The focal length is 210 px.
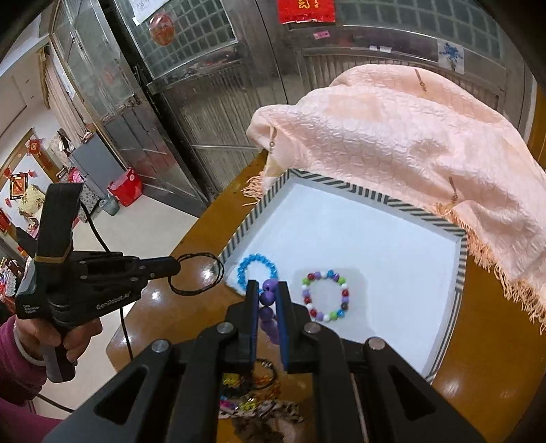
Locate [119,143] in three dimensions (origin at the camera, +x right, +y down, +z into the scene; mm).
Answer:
(-1790, -952, 1848)

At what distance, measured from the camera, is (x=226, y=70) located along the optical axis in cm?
64.4

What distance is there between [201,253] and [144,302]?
151mm

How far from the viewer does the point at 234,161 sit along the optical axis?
112.2cm

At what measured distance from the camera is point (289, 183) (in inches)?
15.07

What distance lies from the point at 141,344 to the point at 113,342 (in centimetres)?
8.8

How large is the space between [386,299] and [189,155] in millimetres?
1398

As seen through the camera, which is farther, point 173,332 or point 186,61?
point 186,61

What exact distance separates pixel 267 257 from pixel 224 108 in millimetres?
790

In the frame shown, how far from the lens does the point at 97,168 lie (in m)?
1.95

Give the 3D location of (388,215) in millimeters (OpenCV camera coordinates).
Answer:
(187, -12, 303)

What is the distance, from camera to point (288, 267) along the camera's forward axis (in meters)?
0.29

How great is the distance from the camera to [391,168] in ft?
1.01

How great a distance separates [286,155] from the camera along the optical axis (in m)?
0.37

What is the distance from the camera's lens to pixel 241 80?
661 millimetres

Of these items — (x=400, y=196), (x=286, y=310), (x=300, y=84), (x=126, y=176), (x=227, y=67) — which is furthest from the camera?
(x=126, y=176)

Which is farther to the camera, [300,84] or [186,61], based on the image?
[186,61]
